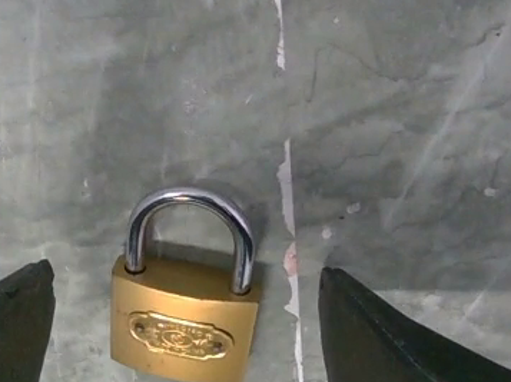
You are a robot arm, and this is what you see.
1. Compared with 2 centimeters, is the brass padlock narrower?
Nope.
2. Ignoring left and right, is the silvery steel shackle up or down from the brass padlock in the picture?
Up.
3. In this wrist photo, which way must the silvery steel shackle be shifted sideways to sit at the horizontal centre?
Right.
